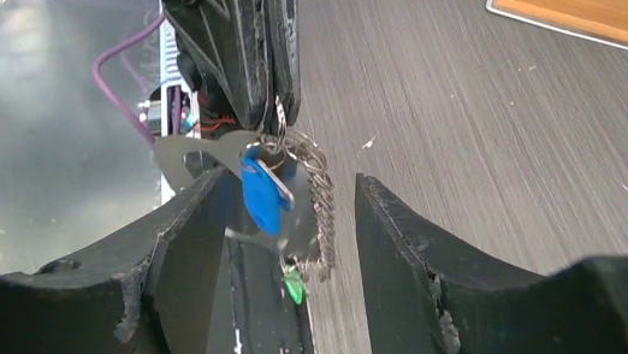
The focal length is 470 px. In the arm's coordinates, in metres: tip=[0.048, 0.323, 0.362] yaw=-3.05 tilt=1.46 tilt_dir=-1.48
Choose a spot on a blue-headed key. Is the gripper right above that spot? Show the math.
Blue-headed key: at (262, 193)
Where the gripper would land: (296, 250)
Error right in the picture ≈ -0.011 m
Error up in the picture ≈ 0.011 m
Picture right, in the arm's axes = (cos(yaw), sin(yaw)) = (cos(-3.05), sin(-3.05)) = (-0.996, -0.091)
Picture up, in the arm's axes = (-sin(yaw), cos(yaw)) = (0.091, -0.996)
Move = error right × picture right + error up × picture up = -0.011 × (-0.996, -0.091) + 0.011 × (0.091, -0.996) = (0.012, -0.010) m
Target = tip + move = (0.048, 0.323) + (0.012, -0.010) = (0.060, 0.313) m
Distance to move = √(0.012² + (-0.010)²) = 0.016 m
Lined up (within 0.02 m)? 0.016 < 0.02, so yes
